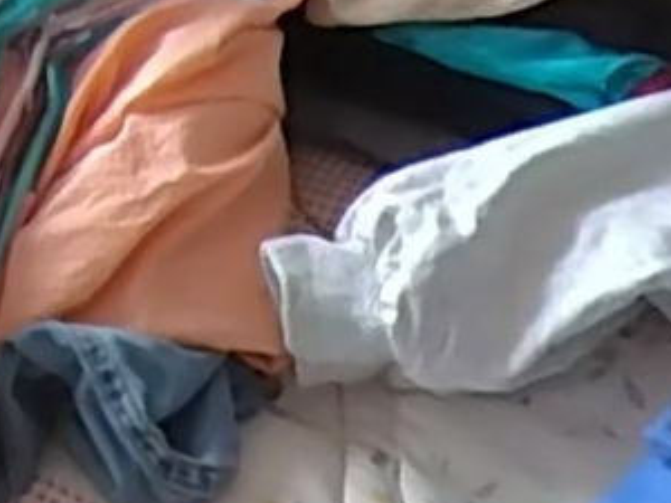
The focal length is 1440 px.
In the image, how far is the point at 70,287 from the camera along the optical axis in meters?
0.493

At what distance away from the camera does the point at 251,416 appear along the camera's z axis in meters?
0.526

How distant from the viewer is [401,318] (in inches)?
19.34

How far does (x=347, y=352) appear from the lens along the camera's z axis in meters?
0.502

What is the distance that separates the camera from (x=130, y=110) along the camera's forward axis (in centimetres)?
53.0

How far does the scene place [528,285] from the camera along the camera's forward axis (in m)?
0.512

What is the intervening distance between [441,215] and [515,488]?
9.7 centimetres

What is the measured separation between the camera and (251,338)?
0.520m

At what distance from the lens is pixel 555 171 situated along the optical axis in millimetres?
534

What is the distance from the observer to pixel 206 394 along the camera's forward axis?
50.4 cm

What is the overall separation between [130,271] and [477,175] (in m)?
0.128

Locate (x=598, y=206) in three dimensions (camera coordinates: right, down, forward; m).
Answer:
(0.090, -0.017, 0.536)

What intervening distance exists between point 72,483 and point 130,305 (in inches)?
2.51

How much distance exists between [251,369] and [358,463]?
5.0cm

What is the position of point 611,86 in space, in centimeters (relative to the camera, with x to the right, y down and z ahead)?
(10.4, -6.4, 58.0)

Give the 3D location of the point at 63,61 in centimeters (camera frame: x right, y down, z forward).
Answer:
(-10.8, -7.6, 56.6)
